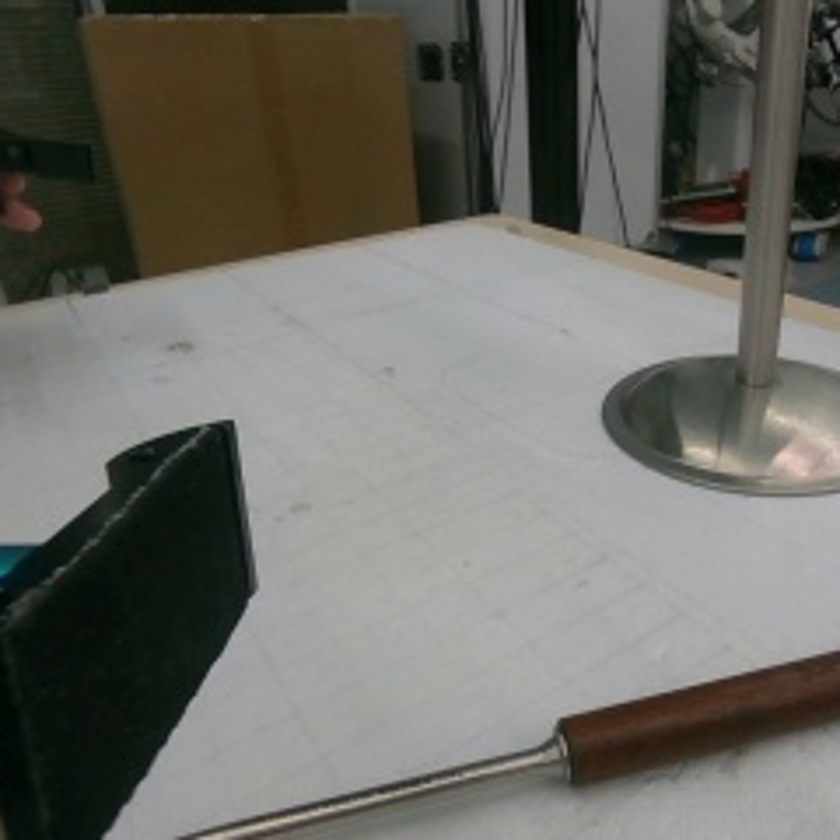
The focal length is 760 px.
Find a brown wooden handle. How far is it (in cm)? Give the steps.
Position in the image: (680, 726)
Edges: (765, 671), (780, 732)
Size in the image = sqrt((780 - 765)^2 + (732 - 671)^2) = 63 px
Real size ≈ 1.5 cm
Distance = focal length * real size / size in the image = 760 * 1.5 / 63 = 18.1 cm
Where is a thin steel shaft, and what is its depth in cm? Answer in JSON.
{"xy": [537, 761], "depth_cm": 19.2}
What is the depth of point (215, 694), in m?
0.229
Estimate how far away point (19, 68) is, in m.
2.261
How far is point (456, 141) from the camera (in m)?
2.239
